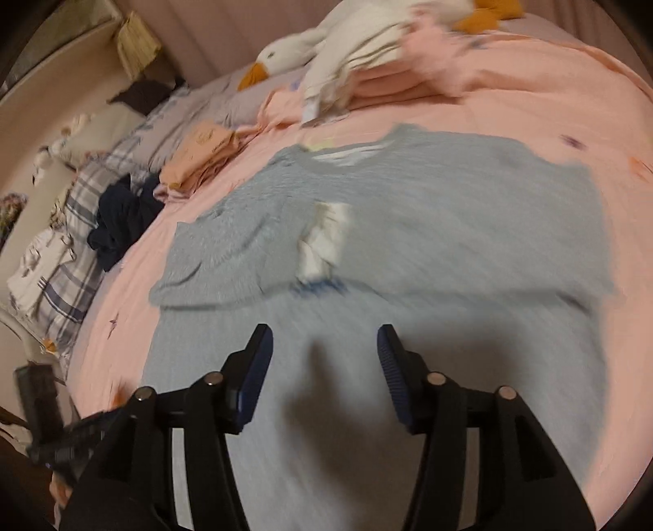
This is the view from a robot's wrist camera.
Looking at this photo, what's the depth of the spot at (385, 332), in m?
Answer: 0.108 m
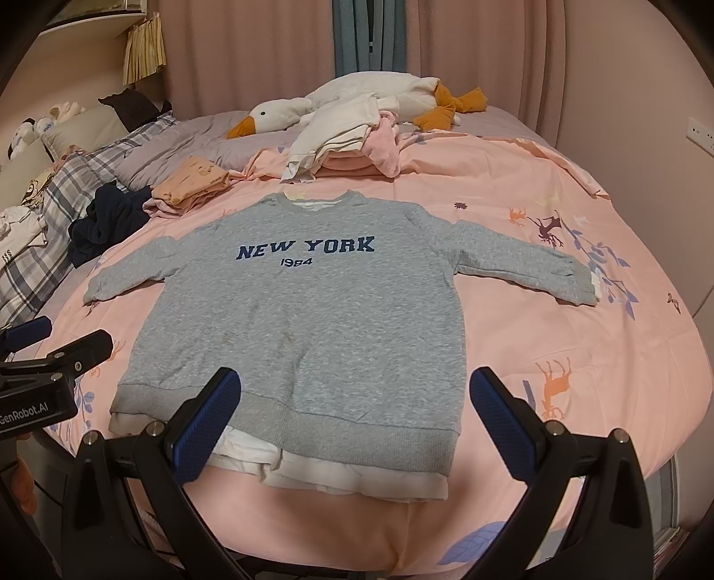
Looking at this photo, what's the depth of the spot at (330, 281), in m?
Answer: 0.356 m
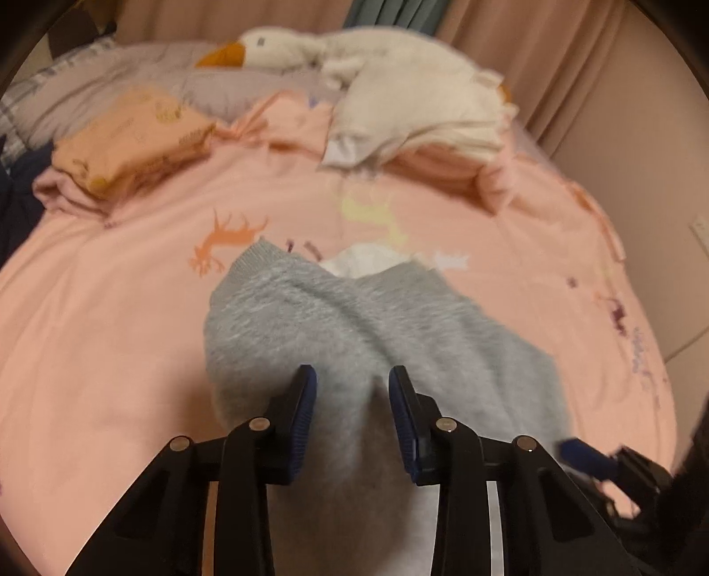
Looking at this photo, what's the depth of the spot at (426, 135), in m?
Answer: 0.278 m
